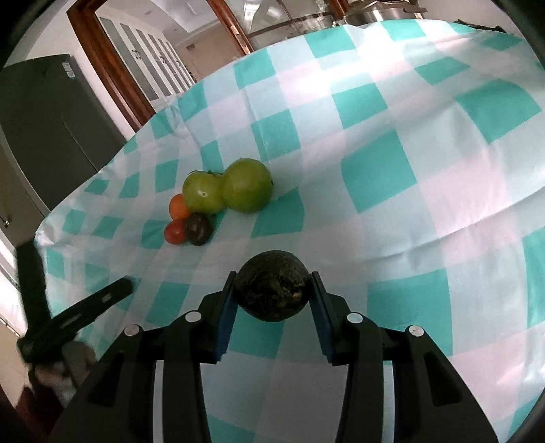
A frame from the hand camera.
Q1. Would panning the wrist camera slightly left bring the cloth at pixel column 400, row 139 nearer the image centre?
A1. no

Q2. If this photo were placed immediately to the left of another photo, would the cloth at pixel column 400, row 139 be closer to the join than to this photo's outer edge?
A2. yes

Q3. Treating the picture as a map oriented with south at the top, which is further south: the dark round fruit at pixel column 271, row 283 or the green fruit at pixel column 247, row 191?
A3. the green fruit

Q4. Relative to the orange fruit at pixel column 178, row 211, does the dark round fruit at pixel column 271, row 283 belong to the background or the foreground of the shot?
A4. the foreground

Q5. Which side of the orange fruit at pixel column 178, row 211, right or left, should a spoon go if it must sit between the orange fruit at pixel column 178, row 211 and the dark round fruit at pixel column 271, row 283 in the picture?
A5. right

Q6. Which side of the orange fruit at pixel column 178, row 211 do I nudge, right or left, so it ends up closer to the middle of the image?
A6. left

